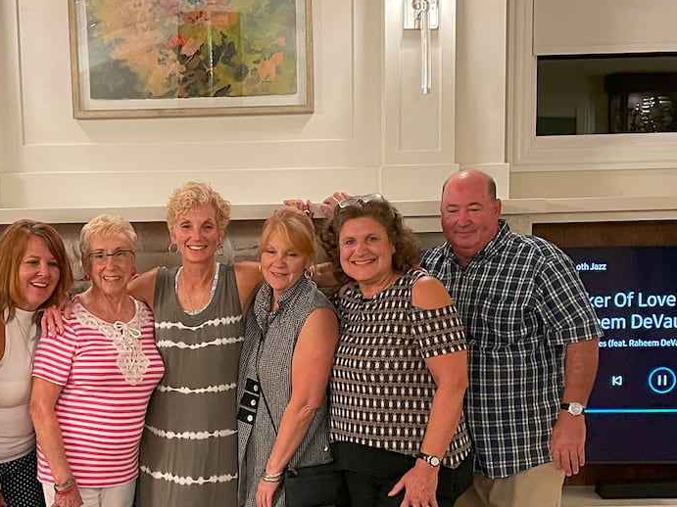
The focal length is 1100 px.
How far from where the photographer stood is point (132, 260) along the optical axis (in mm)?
3051

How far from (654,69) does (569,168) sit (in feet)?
1.65

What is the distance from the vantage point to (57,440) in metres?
3.02

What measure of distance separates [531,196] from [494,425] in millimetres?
1321

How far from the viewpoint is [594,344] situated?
3349 mm

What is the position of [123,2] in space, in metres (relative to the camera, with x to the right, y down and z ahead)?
(-0.79, -0.92, 4.08)

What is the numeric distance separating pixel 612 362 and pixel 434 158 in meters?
0.98

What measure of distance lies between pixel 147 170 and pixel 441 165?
1080mm

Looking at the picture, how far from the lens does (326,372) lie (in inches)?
124

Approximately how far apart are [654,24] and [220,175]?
1.75 metres

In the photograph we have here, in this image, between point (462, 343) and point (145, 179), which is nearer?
point (462, 343)

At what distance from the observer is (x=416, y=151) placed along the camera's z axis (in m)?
4.04

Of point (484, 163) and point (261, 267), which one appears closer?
point (261, 267)

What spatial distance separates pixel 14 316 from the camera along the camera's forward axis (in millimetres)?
3034

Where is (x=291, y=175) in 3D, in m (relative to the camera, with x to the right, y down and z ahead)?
(-0.18, -0.29, 4.16)

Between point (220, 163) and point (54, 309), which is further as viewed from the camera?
point (220, 163)

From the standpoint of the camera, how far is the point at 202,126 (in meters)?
4.14

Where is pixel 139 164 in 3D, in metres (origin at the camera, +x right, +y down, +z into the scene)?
(-0.75, -0.33, 4.10)

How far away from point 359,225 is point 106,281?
715mm

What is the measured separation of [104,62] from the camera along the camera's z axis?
13.4ft

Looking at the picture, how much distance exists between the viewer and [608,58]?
442 cm
